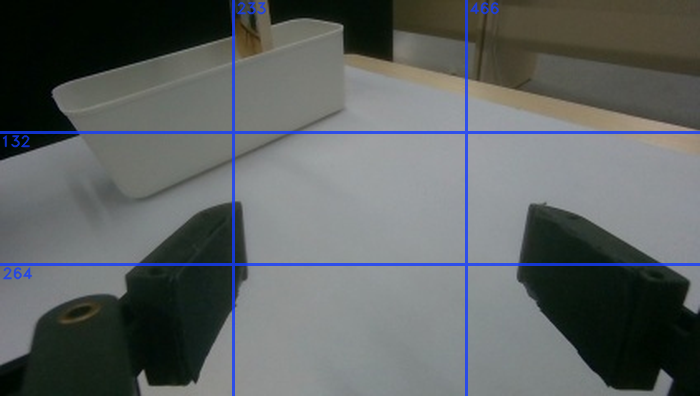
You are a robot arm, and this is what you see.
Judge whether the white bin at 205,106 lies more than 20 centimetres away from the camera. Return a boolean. True
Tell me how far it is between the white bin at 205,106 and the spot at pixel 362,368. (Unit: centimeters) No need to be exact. 26 centimetres
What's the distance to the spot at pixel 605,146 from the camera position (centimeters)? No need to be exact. 33 centimetres
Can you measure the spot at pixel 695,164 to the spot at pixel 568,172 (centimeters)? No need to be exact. 10 centimetres
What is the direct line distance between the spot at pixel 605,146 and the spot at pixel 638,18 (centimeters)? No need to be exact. 133 centimetres
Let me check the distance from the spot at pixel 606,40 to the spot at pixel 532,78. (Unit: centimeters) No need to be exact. 81 centimetres
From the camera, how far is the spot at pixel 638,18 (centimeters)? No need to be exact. 124 centimetres
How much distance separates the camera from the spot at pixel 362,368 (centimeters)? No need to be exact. 19 centimetres
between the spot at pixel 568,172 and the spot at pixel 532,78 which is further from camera The spot at pixel 532,78
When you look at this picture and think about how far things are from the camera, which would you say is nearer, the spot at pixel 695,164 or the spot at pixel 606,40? The spot at pixel 695,164
